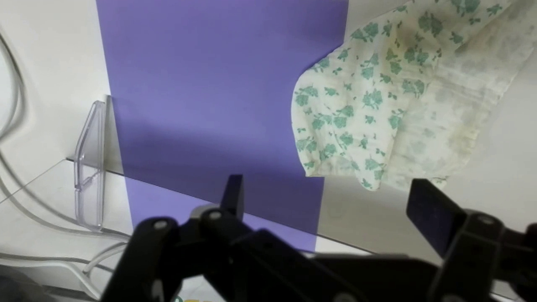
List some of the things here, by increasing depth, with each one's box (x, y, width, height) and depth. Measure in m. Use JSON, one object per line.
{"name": "floral cloth", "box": [292, 0, 228, 190], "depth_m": 0.291}
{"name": "purple paper sheet", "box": [97, 0, 251, 233], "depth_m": 0.348}
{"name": "clear plastic holder", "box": [74, 101, 32, 131], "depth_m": 0.386}
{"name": "purple paper sheet", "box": [125, 177, 191, 75], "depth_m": 0.415}
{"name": "white cable", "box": [82, 244, 44, 32], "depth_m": 0.447}
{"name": "white cable", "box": [0, 259, 102, 41], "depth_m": 0.464}

